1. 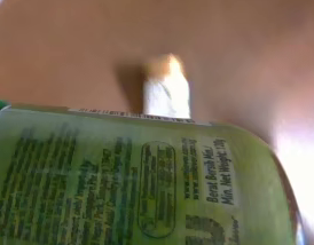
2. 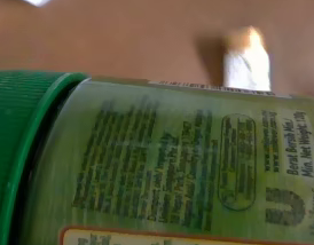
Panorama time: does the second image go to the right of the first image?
No.
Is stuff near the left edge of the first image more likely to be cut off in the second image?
No.
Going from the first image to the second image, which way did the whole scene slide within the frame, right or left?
Right.
